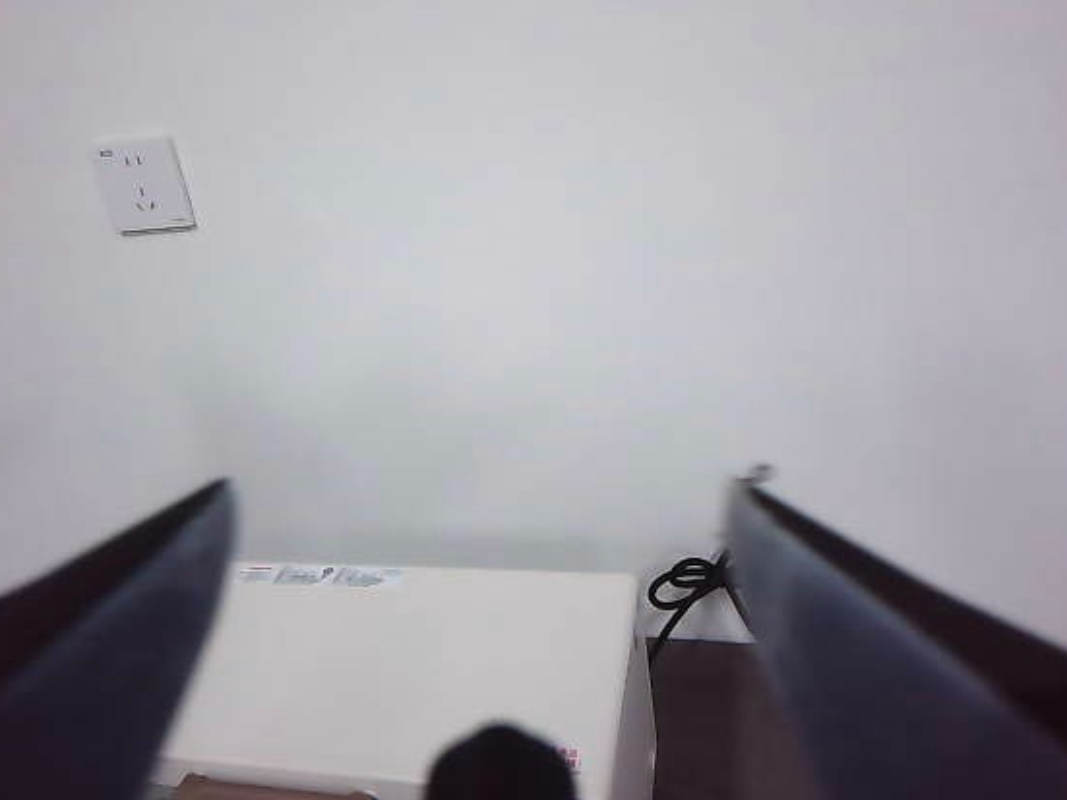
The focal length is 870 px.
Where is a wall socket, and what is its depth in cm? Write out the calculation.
Location: (138, 169)
Edge pixels: (129, 137), (156, 230)
Apparent span = √((156 - 129)² + (230 - 137)²) = 97 px
True span ≈ 8.6 cm
Distance = focal length × true span / apparent span = 870 × 8.6 / 97 = 77.1 cm
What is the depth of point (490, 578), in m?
0.689
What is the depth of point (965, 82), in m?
0.639
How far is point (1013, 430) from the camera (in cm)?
73.3
